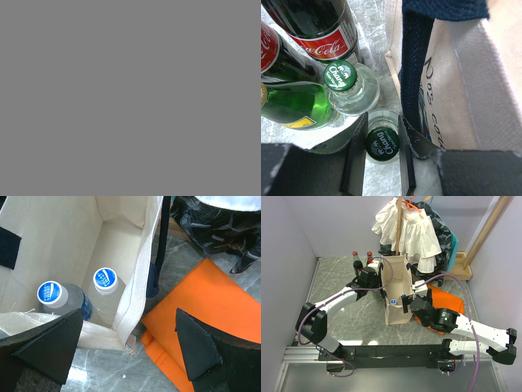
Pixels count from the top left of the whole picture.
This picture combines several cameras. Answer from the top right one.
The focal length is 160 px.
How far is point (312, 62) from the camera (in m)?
0.273
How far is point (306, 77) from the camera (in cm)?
24.2
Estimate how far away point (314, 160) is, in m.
0.044
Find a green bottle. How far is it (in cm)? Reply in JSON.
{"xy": [298, 106], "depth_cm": 16.1}
